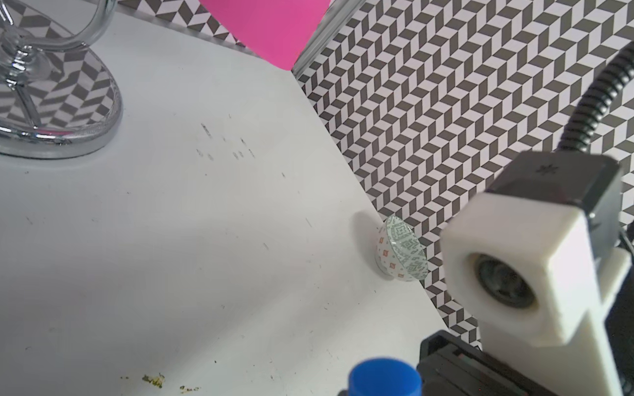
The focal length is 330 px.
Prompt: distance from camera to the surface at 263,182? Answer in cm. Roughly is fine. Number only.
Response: 46

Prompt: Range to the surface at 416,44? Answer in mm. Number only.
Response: 632

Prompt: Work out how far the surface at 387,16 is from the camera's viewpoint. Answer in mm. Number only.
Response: 651

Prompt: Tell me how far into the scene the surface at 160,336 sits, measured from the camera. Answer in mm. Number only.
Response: 273

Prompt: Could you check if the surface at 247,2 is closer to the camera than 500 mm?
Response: Yes.

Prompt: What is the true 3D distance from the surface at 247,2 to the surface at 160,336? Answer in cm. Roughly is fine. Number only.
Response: 24

